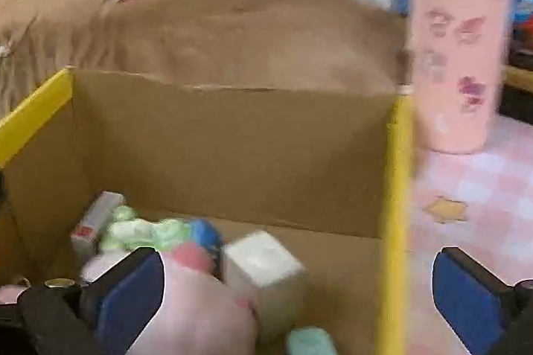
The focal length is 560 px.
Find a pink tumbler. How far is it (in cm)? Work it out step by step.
Position in the image: (455, 54)
Edges: (408, 54), (506, 58)
Size in the image = sqrt((506 - 408)^2 + (58 - 54)^2) = 98 px
Actual size: about 8.4 cm
Depth = focal length * actual size / size in the image = 560 * 8.4 / 98 = 48.0 cm
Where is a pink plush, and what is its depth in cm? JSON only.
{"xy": [189, 315], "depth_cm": 23.6}
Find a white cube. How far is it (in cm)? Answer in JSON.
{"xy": [258, 274], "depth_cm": 28.5}
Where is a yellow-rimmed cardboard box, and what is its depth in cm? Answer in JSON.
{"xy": [233, 152], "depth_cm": 36.3}
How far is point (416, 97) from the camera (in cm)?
48.0
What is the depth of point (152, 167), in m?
0.382
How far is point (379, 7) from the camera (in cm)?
56.0
